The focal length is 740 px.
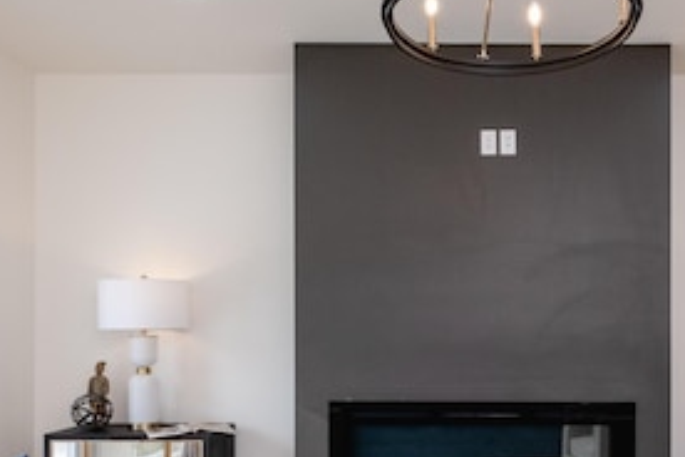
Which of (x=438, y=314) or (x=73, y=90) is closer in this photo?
(x=438, y=314)

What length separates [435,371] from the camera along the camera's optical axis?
143 inches

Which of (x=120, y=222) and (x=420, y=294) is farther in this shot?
(x=120, y=222)

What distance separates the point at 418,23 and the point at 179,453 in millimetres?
2300

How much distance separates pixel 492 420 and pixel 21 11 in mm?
2848

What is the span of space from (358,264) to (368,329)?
0.33 metres

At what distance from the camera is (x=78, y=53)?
13.8 feet

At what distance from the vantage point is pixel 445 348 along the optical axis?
3.64 meters

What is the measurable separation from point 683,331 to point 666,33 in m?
1.54

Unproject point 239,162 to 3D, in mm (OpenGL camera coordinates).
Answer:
(-534, 334, -4317)

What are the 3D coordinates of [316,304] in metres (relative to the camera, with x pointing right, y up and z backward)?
(-0.11, -0.39, -3.74)

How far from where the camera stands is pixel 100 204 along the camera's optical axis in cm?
439

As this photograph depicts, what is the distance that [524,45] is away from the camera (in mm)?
3815

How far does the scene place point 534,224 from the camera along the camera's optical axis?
366cm

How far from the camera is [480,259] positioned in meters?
3.68

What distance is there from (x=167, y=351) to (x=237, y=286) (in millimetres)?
515

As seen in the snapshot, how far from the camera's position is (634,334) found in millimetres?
3493

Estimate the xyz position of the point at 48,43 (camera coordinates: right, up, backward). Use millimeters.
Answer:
(-1398, 866, -4083)

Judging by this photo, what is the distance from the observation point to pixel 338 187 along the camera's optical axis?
12.5 feet

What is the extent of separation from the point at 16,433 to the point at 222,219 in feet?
5.10
